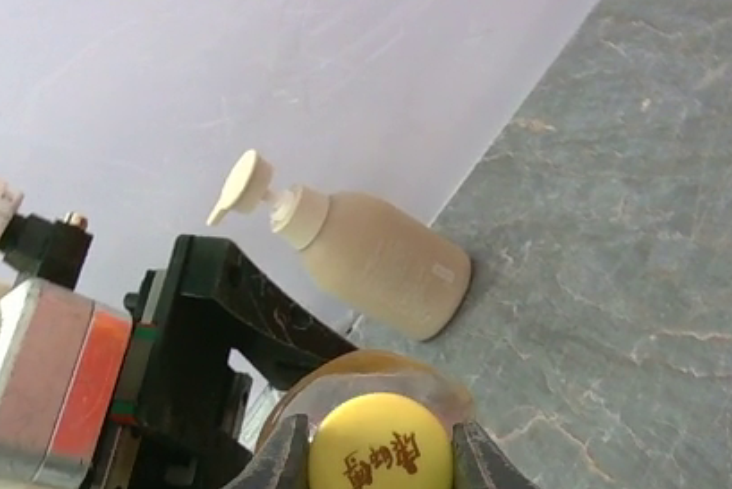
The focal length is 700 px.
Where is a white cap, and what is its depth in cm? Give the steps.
Location: (297, 206)
Edge pixels: (224, 184), (319, 229)
Size in pixels = √((319 - 224)² + (229 - 184)²) = 105 px
Actual size ≈ 7.6 cm
Distance = focal length × actual size / size in pixels = 700 × 7.6 / 105 = 50.7 cm
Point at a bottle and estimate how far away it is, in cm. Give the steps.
Location: (369, 255)
Edge pixels: (231, 173), (456, 306)
Size in pixels = √((456 - 231)² + (306 - 173)²) = 261 px
Actual size ≈ 20.4 cm
Distance = focal length × actual size / size in pixels = 700 × 20.4 / 261 = 54.7 cm
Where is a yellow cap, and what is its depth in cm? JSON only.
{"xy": [382, 446], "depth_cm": 13.6}
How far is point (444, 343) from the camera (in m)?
0.583
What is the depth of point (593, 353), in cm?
45.1
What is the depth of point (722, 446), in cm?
35.6
